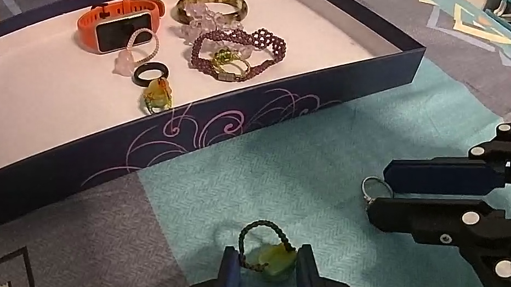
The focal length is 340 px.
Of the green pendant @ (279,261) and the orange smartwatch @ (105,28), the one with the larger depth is the orange smartwatch.
